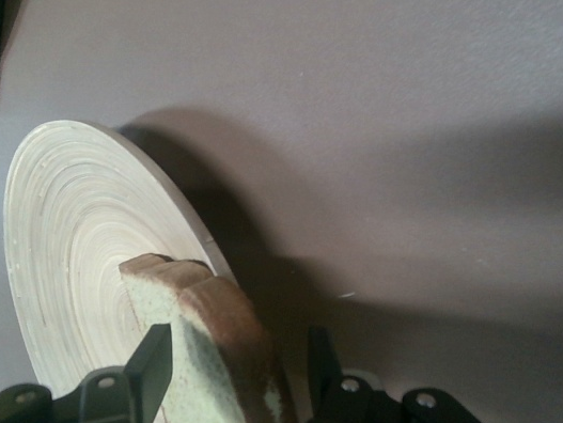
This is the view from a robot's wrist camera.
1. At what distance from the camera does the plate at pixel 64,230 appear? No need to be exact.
~313 mm
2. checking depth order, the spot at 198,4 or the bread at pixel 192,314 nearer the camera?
the bread at pixel 192,314
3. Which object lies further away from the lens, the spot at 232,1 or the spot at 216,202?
the spot at 216,202
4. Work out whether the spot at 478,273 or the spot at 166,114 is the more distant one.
the spot at 166,114
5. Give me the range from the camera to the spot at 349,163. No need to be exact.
~173 mm
